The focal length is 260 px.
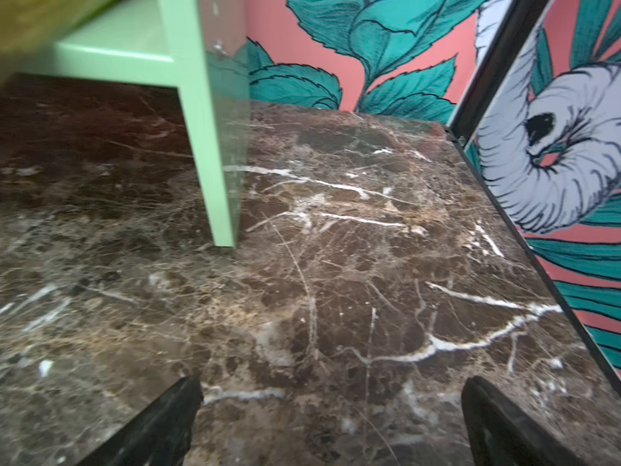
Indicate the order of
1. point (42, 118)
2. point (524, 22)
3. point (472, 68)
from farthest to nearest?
point (472, 68) > point (524, 22) > point (42, 118)

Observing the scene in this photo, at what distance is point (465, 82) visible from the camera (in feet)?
1.296

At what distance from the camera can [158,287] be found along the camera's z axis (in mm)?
187

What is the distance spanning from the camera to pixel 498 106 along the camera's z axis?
37.7 cm

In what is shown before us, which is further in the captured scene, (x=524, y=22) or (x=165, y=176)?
(x=524, y=22)

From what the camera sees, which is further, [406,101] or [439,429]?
[406,101]

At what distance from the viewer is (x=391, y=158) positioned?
318 millimetres

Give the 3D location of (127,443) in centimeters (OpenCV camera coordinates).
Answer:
(-4.5, 4.9, 6.6)

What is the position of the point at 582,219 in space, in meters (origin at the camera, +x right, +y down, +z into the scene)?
(0.290, -0.013, 0.257)

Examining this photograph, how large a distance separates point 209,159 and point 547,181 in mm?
373

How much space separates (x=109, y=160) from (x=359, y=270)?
0.825 ft

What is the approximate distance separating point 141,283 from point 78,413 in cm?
7.2

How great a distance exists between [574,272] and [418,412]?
10.10 inches

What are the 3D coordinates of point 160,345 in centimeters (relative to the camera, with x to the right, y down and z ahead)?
(-8.9, 6.4, 16.2)

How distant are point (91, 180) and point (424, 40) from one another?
424 mm

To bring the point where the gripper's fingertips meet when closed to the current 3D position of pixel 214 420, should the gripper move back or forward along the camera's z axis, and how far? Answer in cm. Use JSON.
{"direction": "forward", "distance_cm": 4.8}

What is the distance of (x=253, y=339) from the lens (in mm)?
169

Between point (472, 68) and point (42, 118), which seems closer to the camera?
point (42, 118)

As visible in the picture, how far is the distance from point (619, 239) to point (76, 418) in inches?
16.85

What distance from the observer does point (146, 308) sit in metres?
0.176

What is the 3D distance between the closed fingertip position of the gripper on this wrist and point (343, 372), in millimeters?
75

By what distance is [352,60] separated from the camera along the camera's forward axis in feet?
1.241

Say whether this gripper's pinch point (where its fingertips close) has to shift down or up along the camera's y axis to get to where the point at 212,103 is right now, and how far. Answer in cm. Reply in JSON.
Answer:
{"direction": "up", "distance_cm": 10.8}

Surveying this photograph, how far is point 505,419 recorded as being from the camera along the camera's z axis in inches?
2.49

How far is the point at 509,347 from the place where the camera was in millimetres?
178

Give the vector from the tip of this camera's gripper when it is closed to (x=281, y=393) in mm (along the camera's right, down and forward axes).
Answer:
(-22, 34, 58)

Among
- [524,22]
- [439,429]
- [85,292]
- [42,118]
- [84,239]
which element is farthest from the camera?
[524,22]
